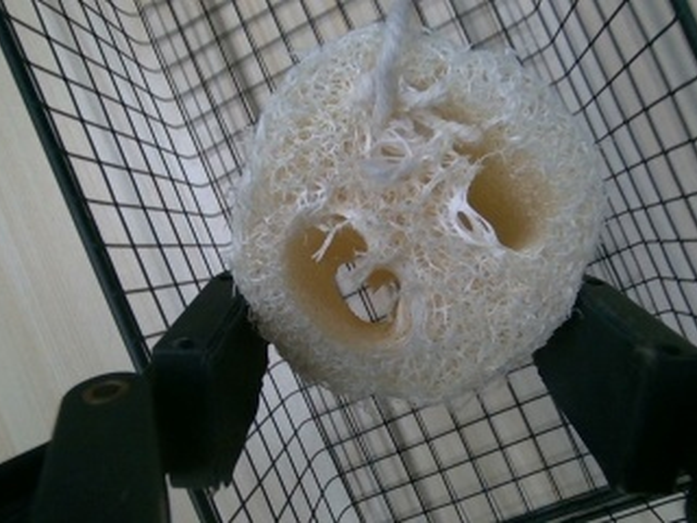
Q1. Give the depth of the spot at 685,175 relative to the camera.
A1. Roughly 166 millimetres.

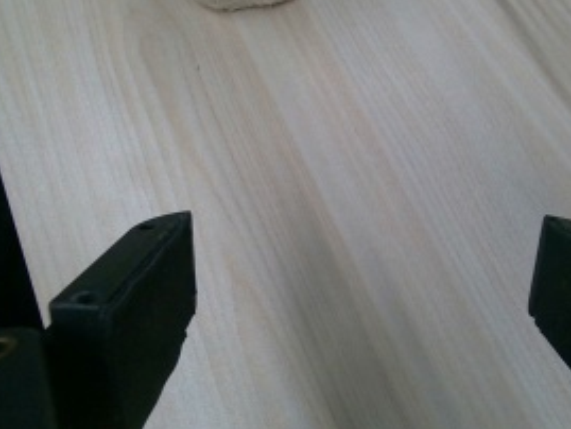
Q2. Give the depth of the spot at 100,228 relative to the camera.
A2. Roughly 173 millimetres.

